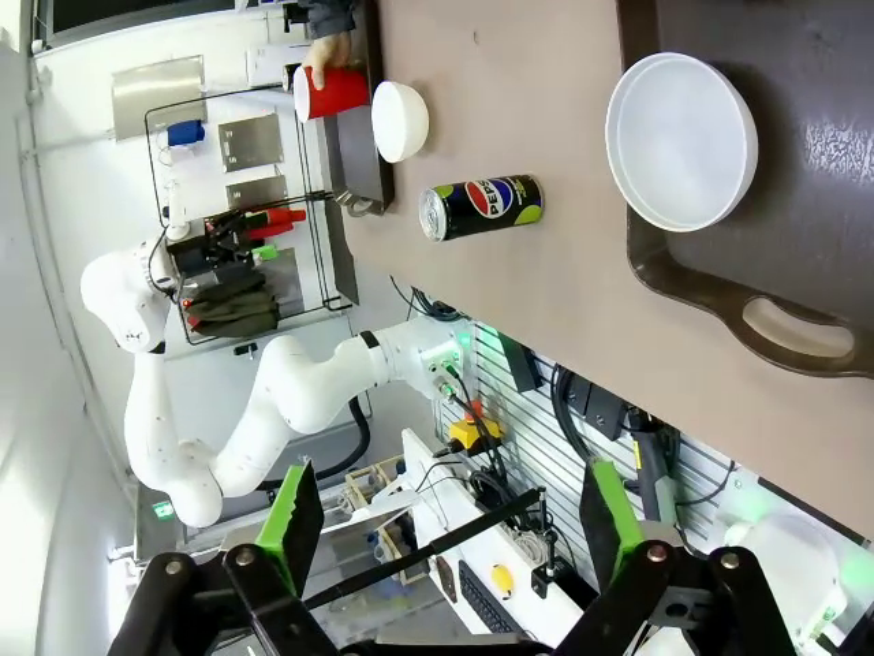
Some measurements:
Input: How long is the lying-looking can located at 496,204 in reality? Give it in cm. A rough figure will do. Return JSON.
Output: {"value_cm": 12}
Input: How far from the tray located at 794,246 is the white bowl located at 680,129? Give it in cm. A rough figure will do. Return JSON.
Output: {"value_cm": 12}
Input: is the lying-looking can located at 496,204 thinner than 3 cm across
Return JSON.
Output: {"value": false}
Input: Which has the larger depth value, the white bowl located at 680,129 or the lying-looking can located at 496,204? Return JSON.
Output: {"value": "lying-looking can"}
